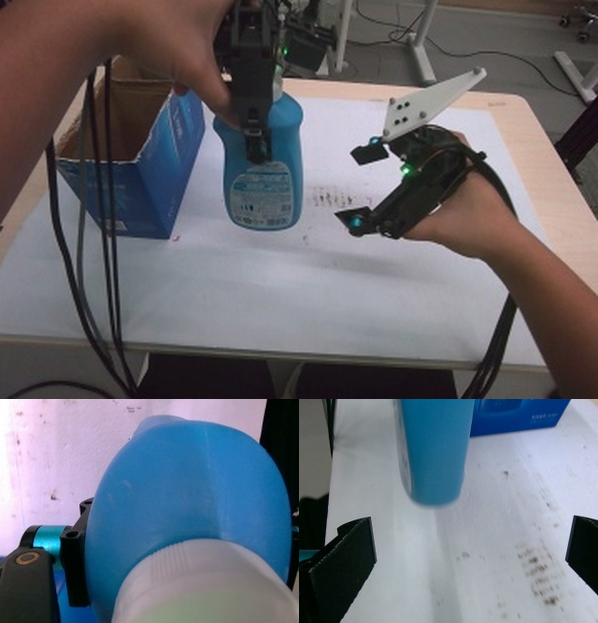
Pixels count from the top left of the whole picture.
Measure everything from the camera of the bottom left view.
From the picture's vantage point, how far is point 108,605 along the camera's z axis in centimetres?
8.5

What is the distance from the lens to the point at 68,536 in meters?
0.099

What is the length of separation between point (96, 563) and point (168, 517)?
0.031 m

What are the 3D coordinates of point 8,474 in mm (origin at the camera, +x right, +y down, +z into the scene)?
(-173, -45, 291)

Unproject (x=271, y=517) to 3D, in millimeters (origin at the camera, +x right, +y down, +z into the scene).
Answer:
(43, 2, 83)

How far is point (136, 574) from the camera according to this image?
0.069m

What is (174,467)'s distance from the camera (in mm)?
81

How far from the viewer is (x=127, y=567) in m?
0.079

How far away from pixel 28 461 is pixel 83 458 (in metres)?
0.066

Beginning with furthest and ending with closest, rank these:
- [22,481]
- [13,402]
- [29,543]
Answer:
[22,481], [13,402], [29,543]

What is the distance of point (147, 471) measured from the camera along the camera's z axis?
82 mm

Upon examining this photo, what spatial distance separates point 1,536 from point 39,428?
5.94 inches

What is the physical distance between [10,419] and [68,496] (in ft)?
0.358

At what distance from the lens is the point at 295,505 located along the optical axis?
389 mm

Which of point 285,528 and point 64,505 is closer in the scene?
point 285,528

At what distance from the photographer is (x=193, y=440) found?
8.3 cm

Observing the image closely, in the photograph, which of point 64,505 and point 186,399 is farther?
point 64,505
